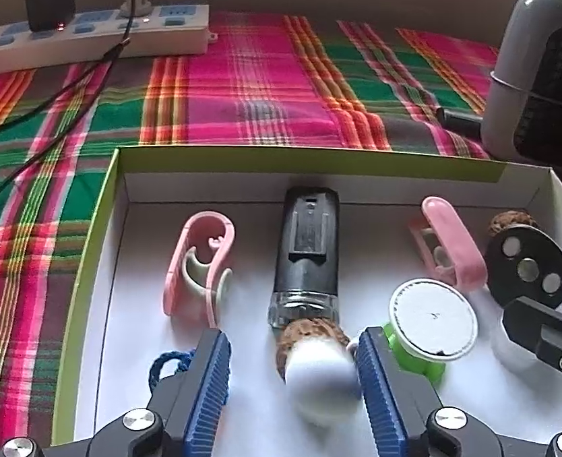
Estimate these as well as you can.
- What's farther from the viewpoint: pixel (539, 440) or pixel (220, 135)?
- pixel (220, 135)
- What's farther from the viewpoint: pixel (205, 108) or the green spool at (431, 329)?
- pixel (205, 108)
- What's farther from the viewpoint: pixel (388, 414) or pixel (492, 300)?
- pixel (492, 300)
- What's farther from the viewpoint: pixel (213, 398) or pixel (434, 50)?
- pixel (434, 50)
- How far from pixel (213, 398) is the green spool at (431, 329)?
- 3.0 inches
